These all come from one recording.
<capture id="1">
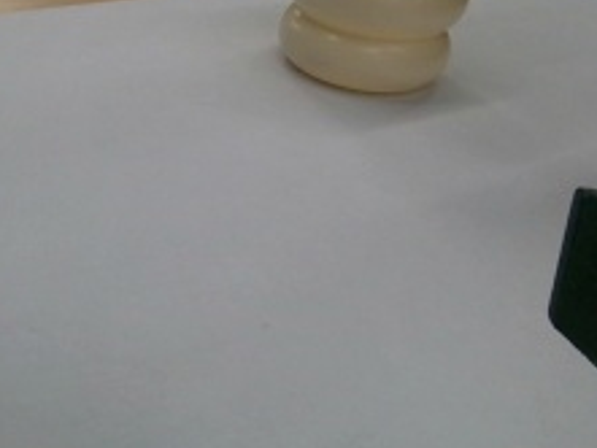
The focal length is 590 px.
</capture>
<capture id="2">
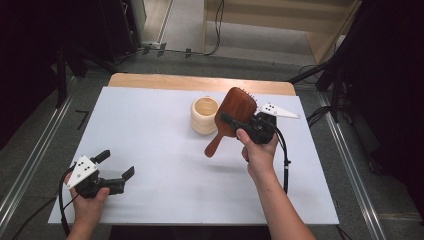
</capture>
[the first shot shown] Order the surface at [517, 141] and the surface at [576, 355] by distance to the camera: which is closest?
The surface at [576, 355]
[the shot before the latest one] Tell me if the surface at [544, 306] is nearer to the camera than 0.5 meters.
Yes
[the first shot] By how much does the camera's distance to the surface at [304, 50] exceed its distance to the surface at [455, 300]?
Approx. 0.117 meters
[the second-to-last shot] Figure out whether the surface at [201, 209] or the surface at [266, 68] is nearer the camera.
The surface at [201, 209]
